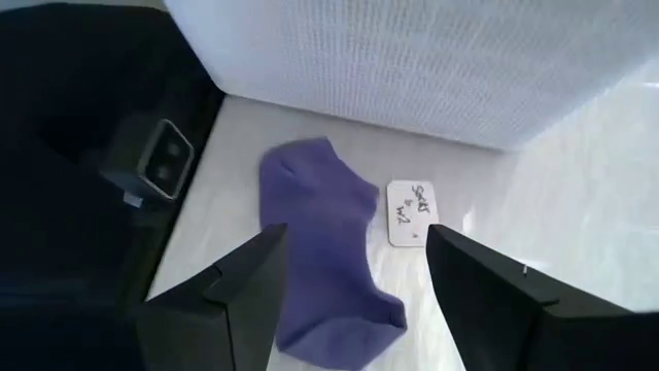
Input: Looking at this photo, what's the depth of the sock?
Output: Its depth is about 21.8 centimeters.
Input: Exceeds 2.1 centimeters in width: the small white label card? (Y/N)
Output: Y
Input: how far away is the small white label card from the camera in this shot
Output: Roughly 24.7 centimeters from the viewpoint.
